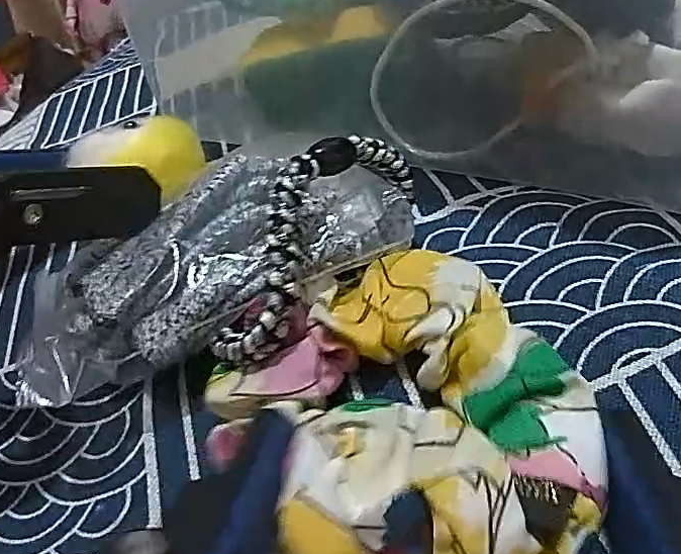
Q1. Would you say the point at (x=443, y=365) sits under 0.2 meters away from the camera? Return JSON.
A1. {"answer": true}

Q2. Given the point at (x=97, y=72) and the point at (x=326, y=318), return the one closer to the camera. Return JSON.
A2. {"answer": "point at (x=326, y=318)"}

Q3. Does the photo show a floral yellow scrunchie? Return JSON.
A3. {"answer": true}

